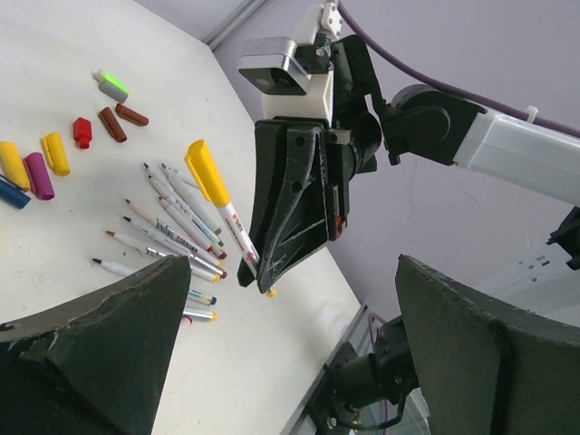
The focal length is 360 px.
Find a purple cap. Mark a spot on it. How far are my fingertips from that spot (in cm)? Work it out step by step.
Where the fingertips would meet: at (290, 264), depth ≈ 14.9 cm
Purple cap: at (41, 186), depth ≈ 28.3 cm
Forward = object depth - fingertip depth = 28.3 - 14.9 = 13.4 cm
Right of the fingertips ≈ -20.1 cm
Down from the fingertips ≈ -4.6 cm
Straight-line distance = √(forward² + right² + down²) = √(13.4² + (-20.1)² + (-4.6)²) = 24.6 cm
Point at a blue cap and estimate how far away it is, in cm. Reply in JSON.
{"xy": [11, 192], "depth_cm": 25.9}
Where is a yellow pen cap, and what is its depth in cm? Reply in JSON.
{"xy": [13, 163], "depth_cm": 27.4}
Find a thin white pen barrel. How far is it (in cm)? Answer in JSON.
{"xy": [228, 213], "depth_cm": 22.0}
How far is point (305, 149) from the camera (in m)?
0.253
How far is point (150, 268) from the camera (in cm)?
12.4
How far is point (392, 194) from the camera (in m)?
0.759
